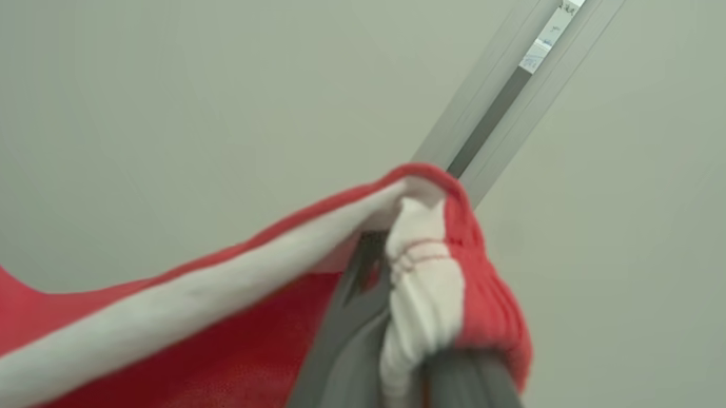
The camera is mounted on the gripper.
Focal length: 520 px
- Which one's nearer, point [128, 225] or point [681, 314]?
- Point [681, 314]
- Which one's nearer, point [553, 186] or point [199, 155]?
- Point [553, 186]
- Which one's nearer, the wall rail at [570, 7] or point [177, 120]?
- The wall rail at [570, 7]
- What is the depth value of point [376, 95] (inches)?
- About 20.1 inches
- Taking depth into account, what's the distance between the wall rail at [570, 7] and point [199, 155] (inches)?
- About 15.6 inches
